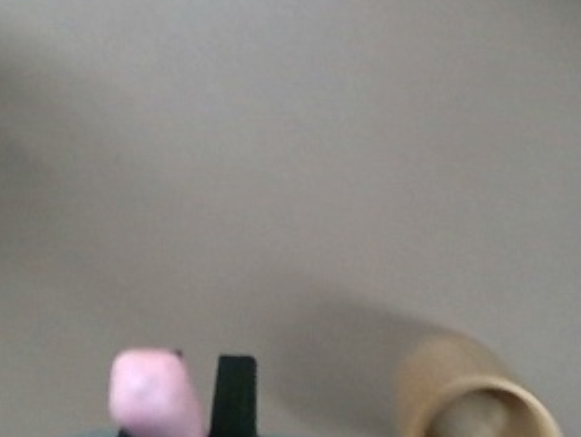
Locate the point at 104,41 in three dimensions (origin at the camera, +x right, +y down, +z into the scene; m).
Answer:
(-0.132, -0.125, 0.567)

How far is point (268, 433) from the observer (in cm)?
58.0

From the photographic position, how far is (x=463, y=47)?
0.551 m

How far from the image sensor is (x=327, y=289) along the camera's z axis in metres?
0.570

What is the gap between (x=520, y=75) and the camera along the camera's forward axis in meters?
0.550

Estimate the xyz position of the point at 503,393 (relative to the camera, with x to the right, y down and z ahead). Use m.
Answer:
(0.136, 0.110, 0.551)

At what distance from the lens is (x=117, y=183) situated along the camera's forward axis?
57.4cm

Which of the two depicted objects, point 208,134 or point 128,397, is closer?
point 128,397

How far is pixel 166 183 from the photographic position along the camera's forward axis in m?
0.572

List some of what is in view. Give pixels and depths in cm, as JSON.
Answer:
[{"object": "chopstick", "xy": [151, 406], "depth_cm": 12.3}]

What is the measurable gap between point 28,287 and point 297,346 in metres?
0.194

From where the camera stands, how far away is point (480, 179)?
1.827ft

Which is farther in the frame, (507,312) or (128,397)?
(507,312)

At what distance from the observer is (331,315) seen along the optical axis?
1.873 ft

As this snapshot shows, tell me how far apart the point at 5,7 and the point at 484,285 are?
15.25 inches

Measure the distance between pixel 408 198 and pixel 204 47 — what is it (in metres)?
0.174

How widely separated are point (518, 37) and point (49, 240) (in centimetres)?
35.3
